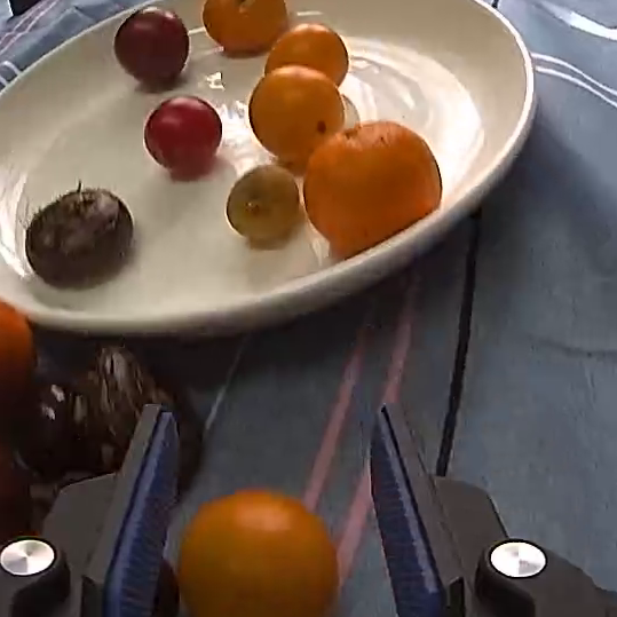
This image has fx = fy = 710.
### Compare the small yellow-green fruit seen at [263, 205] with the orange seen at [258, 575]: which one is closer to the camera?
The orange

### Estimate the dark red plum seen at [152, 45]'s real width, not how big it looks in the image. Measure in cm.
3.9 centimeters

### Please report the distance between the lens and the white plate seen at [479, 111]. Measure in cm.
27.3 centimeters

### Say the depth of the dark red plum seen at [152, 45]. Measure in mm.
344 millimeters

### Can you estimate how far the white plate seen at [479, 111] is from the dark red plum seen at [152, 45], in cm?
16.8 centimeters

